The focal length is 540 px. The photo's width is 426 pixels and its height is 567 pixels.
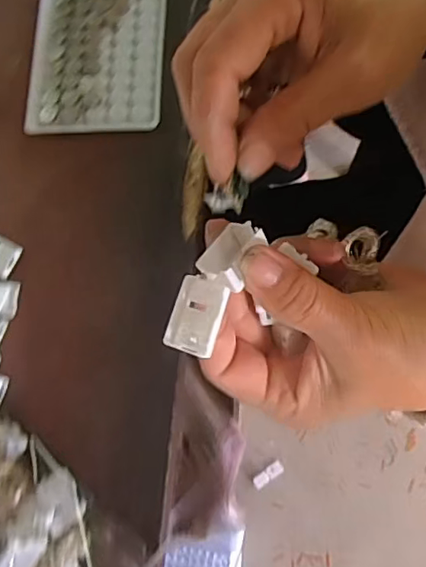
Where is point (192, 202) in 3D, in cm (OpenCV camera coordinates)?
(-1.3, -5.3, 33.9)

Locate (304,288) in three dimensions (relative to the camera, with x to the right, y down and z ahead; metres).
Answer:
(0.035, 0.000, 0.209)

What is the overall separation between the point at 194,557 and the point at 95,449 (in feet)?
2.04

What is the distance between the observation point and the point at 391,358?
22.5 centimetres

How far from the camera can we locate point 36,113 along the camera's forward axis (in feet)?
1.18

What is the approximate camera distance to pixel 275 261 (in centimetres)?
20.9

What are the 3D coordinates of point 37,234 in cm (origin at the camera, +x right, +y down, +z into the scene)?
(-11.7, -3.6, 36.5)

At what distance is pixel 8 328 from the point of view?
35.5 cm

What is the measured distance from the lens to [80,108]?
1.172 ft

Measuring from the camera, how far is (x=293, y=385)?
24.1cm

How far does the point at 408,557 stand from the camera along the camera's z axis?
3.154 ft

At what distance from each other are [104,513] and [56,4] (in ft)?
1.09

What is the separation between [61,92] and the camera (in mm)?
359

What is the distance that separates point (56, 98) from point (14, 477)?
23.2 centimetres

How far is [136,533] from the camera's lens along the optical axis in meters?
0.34
